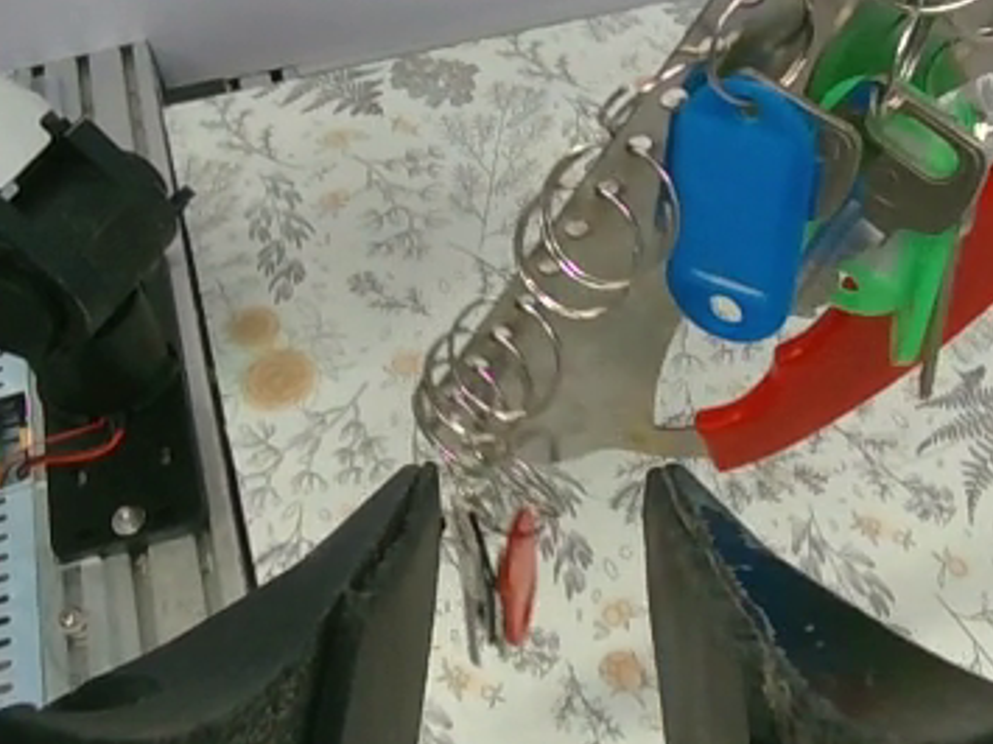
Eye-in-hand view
grip width for the blue key located at 742,163: 0.8 inches
sensor-to-blue key located at 742,163 distance: 6.2 inches
spatial distance the red curved clip located at 829,367 to the blue key located at 742,163: 2.6 inches
